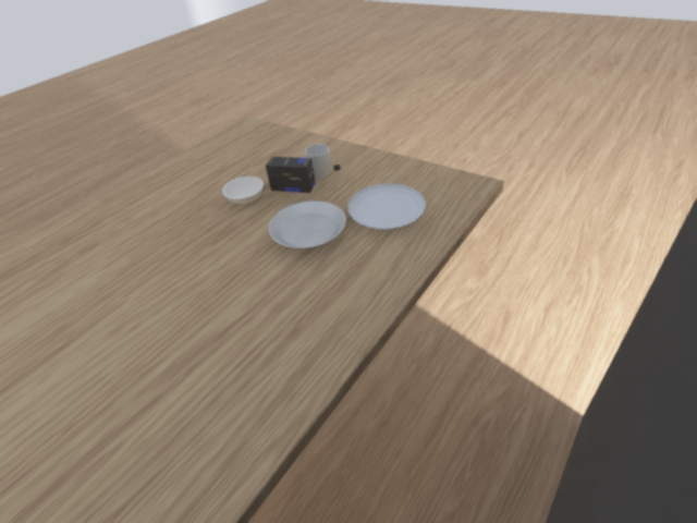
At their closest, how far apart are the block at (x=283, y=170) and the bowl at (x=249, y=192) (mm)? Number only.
14

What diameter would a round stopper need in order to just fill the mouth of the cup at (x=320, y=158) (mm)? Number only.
54

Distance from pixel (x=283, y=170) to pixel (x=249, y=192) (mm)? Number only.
105

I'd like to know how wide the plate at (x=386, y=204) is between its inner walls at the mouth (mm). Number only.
160

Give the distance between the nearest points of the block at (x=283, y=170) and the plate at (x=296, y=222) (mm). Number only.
63

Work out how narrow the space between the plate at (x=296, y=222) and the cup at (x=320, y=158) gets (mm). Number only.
110

